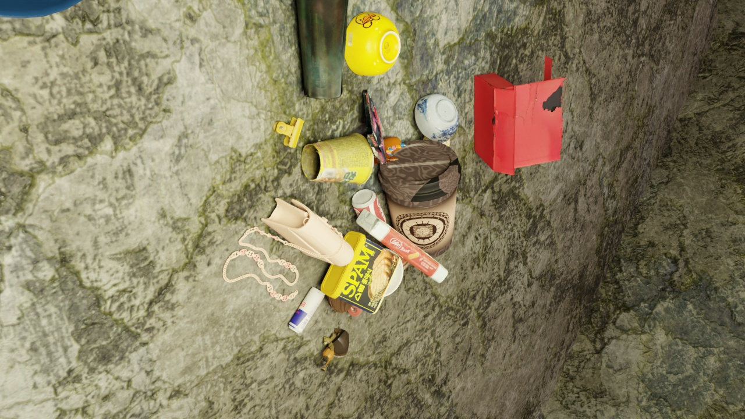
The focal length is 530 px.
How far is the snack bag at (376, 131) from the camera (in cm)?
101.9
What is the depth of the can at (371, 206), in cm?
113.2
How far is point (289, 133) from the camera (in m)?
0.904
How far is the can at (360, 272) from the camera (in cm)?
106.3
